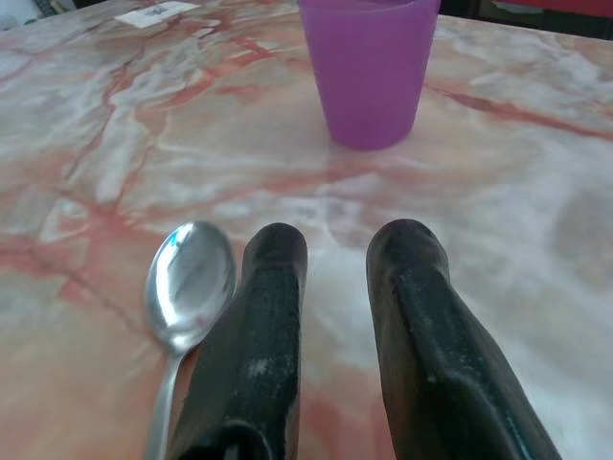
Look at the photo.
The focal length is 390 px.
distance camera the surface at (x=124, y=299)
159 mm
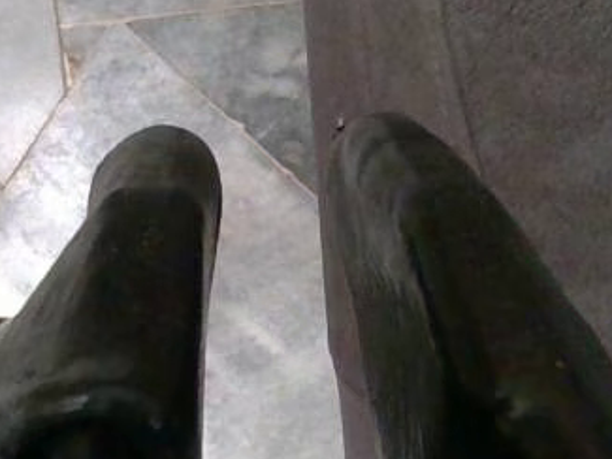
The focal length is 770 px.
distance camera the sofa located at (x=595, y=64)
197 mm
